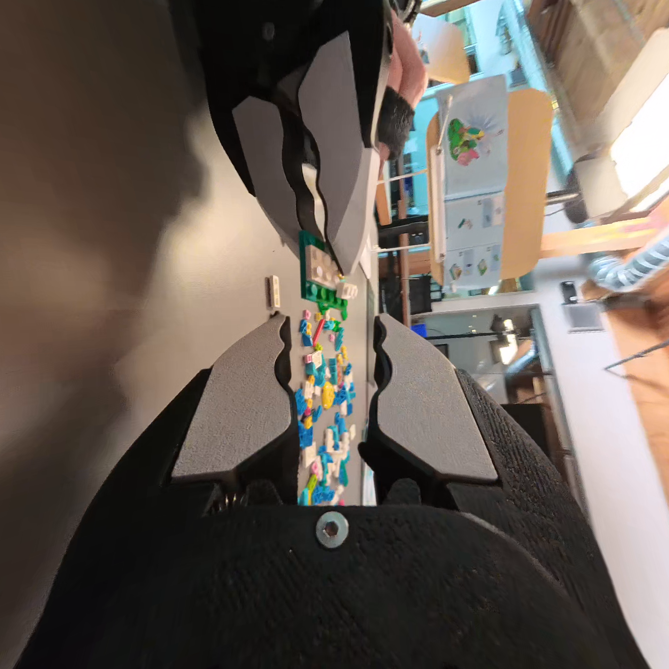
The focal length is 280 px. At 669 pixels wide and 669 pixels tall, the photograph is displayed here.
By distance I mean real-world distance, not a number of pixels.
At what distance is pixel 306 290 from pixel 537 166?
66.6 centimetres

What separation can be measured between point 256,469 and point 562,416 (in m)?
4.375

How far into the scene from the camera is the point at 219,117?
142 millimetres

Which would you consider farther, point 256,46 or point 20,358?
point 256,46

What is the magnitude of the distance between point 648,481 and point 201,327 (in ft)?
15.018

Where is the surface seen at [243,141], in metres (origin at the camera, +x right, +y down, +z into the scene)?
(-0.045, -0.096, 0.140)

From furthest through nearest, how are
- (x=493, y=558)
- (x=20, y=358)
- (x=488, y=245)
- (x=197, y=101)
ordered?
1. (x=488, y=245)
2. (x=197, y=101)
3. (x=20, y=358)
4. (x=493, y=558)

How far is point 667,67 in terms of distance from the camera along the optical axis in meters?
0.567

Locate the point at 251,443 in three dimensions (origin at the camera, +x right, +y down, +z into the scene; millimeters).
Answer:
(-20, 26, 68)

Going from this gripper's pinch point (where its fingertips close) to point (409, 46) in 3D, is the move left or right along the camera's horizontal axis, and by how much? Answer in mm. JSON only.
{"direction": "right", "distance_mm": 35}

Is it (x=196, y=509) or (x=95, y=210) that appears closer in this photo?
(x=196, y=509)

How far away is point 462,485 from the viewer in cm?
6.0

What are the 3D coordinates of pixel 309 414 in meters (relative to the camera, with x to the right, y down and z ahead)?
(-0.024, 0.079, 0.275)

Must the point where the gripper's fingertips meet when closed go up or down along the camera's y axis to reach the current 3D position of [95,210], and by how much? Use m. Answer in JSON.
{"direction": "up", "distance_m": 0.035}

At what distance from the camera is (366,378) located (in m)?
0.579

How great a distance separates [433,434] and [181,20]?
0.234 m

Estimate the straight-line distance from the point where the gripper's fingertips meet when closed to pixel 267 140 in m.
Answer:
0.090

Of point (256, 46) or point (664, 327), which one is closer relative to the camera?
point (256, 46)

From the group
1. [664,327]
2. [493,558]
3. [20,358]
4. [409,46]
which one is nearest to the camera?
[493,558]

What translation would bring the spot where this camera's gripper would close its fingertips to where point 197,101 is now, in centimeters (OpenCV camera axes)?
(-7.7, -12.0, 1.3)

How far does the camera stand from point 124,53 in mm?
116

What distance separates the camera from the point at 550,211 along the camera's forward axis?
3871 millimetres

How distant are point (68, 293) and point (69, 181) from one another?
0.038 m

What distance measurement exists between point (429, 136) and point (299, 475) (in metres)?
0.607

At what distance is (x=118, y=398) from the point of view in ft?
0.346

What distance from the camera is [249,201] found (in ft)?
0.656

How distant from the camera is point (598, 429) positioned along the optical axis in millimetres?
3171
